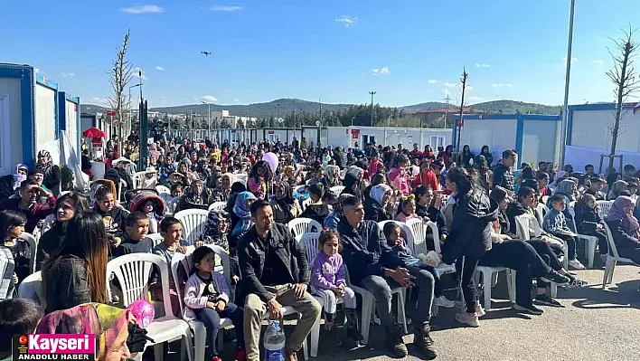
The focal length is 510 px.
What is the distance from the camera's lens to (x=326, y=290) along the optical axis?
16.0 feet

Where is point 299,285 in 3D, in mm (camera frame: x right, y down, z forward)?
(-183, 945, 4625)

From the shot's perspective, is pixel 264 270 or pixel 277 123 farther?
pixel 277 123

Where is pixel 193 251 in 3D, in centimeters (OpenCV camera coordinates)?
(-110, 62, 446)

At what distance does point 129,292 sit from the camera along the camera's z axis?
4230mm

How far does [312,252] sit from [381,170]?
6011mm

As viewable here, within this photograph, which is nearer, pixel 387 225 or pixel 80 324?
pixel 80 324

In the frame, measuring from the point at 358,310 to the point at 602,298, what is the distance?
354 centimetres

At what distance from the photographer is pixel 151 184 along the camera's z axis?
34.9 feet

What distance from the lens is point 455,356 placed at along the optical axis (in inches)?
188

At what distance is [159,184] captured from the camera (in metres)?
11.8

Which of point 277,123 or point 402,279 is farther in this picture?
point 277,123

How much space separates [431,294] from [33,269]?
389 cm

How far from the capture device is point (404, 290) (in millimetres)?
5352

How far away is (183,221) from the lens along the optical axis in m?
6.27

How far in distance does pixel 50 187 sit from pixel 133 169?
4318 millimetres

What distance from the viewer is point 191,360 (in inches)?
165

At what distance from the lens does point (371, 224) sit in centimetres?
538

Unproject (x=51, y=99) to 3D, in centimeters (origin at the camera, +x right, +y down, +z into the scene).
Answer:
(-692, -207, 1320)

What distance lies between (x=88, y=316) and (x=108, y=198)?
3.57m

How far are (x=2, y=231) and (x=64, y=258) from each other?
1.95m

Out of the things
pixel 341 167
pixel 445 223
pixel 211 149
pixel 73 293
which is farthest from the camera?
pixel 211 149

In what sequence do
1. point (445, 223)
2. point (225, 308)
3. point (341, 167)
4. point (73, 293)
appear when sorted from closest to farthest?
point (73, 293) → point (225, 308) → point (445, 223) → point (341, 167)
